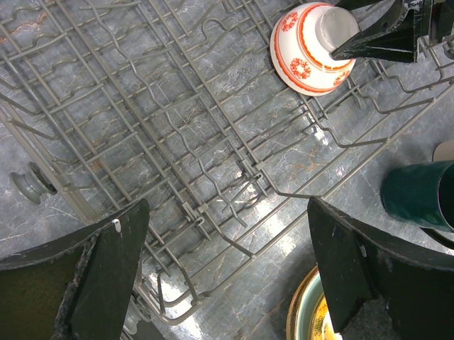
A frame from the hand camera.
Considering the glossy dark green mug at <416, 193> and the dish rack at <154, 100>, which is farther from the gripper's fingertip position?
glossy dark green mug

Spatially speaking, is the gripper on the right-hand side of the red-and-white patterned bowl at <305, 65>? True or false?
false

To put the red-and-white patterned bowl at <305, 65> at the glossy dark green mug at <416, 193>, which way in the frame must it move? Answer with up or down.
down

